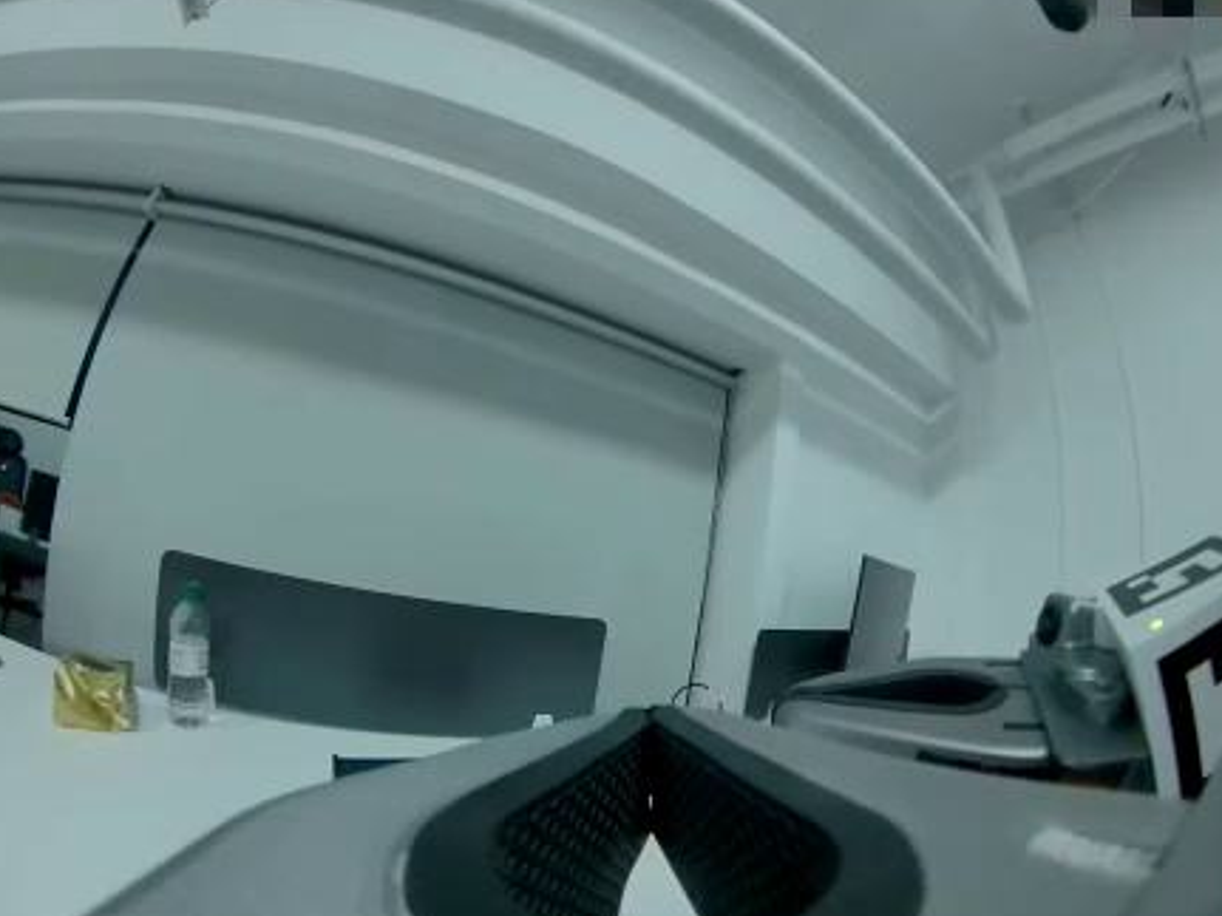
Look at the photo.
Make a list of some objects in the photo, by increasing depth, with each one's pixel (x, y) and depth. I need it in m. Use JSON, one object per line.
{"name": "dark grey desk divider", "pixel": [318, 653], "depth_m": 0.582}
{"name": "black computer monitor", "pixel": [886, 591], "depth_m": 1.067}
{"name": "dark grey desk divider", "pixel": [781, 659], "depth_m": 1.088}

